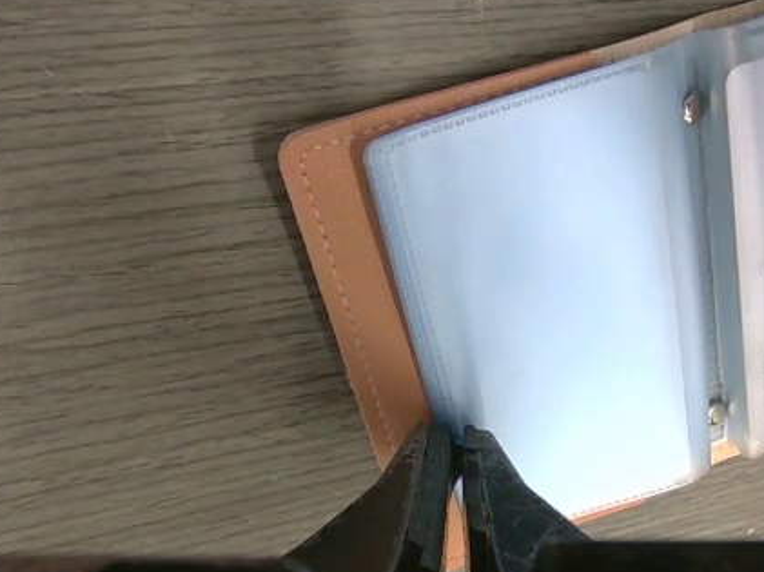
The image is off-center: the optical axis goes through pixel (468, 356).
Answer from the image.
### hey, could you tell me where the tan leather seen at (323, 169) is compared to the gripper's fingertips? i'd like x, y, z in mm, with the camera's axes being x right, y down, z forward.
(-22, -51, -26)

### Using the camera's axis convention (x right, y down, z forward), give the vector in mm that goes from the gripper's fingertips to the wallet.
(41, -39, -3)

